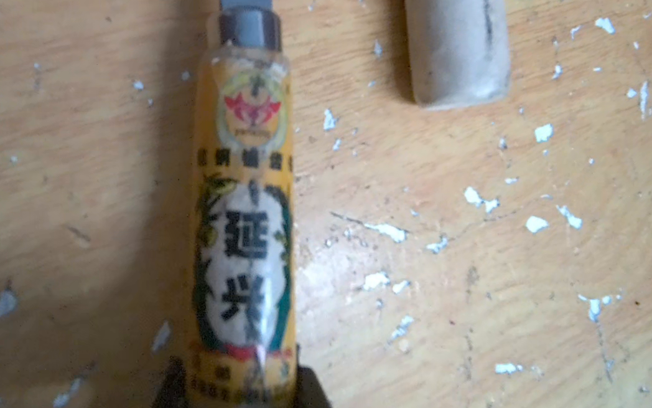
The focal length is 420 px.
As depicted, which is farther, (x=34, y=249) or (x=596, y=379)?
(x=596, y=379)

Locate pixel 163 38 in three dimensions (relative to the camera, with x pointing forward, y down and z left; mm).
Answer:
(92, -37, 39)

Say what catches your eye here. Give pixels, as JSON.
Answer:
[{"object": "yellow label band", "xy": [243, 225]}]

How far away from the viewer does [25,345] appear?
8.4 centimetres

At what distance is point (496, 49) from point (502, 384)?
104mm

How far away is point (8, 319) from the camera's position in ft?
0.267

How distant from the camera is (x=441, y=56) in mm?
113

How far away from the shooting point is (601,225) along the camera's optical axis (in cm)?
18.2

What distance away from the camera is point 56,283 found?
86 millimetres

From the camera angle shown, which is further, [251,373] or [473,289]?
[473,289]

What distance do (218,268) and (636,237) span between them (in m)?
0.177

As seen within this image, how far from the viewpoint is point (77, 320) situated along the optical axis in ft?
0.292

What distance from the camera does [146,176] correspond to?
0.308ft

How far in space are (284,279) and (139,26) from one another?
64 mm

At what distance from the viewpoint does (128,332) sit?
0.095 meters

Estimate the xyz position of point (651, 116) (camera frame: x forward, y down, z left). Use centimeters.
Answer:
(19.3, -3.4, -12.3)

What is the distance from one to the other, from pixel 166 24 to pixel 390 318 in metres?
0.100

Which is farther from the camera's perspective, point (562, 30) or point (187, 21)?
point (562, 30)
